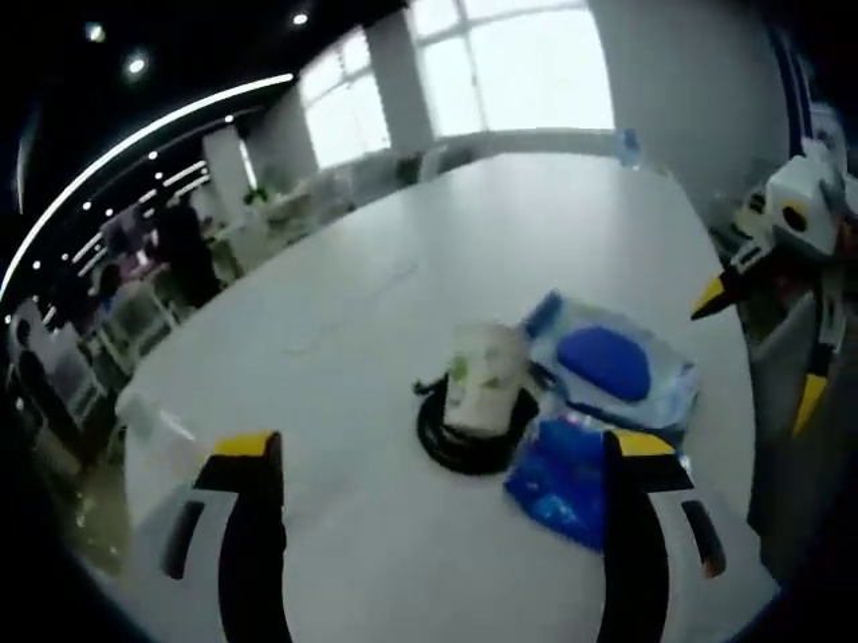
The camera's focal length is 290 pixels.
Input: Measure the width of the white paper cup @ (489, 358) from the image.
Output: 5.6 cm
Input: The length of the white paper cup @ (489, 358) is what?
Output: 8.4 cm
Input: How far is it from the white paper cup @ (489, 358) over to the blue plastic bag @ (555, 476)?
Output: 10.3 cm
Input: How far into the scene is the blue plastic bag @ (555, 476), counting from the camera?
Output: 16.8 cm
Input: distance camera the white paper cup @ (489, 358)
Output: 21.1 cm
